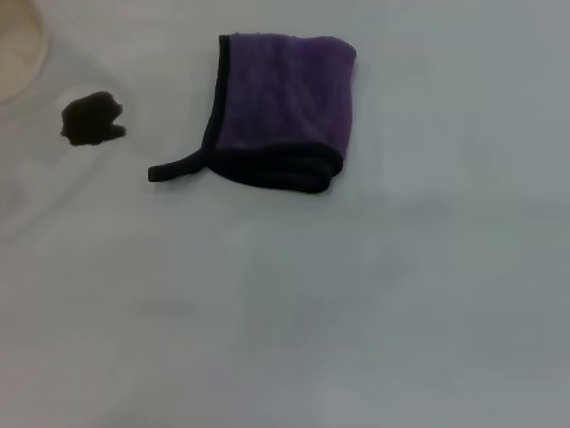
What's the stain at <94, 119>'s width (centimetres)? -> Just about 4.3 cm.
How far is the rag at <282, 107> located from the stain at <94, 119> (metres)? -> Somewhere around 0.141 m.
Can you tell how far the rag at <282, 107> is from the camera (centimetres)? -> It's 56.0 cm away.
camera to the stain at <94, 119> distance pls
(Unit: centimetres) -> That's 58.7 cm.
